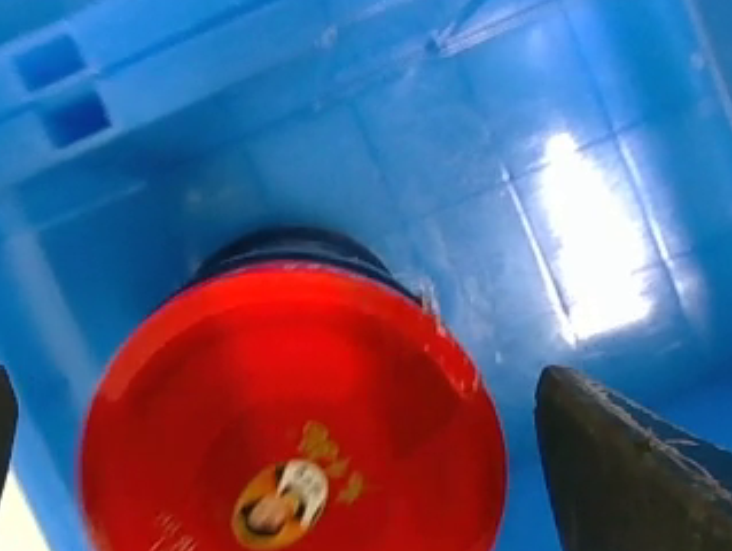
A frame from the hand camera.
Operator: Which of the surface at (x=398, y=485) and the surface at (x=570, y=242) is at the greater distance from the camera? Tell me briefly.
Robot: The surface at (x=570, y=242) is the more distant one.
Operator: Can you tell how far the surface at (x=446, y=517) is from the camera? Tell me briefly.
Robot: Close to 13.6 centimetres.
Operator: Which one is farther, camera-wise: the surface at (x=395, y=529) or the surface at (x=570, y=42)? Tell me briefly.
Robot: The more distant is the surface at (x=570, y=42).
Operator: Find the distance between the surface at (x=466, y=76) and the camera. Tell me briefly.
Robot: Somewhere near 26.5 centimetres.
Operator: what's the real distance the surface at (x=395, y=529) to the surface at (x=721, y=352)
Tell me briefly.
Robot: Just about 17.6 centimetres.
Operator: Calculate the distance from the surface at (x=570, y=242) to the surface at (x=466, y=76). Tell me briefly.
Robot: About 5.8 centimetres.
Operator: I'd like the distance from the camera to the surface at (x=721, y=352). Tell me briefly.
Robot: Roughly 27.9 centimetres.
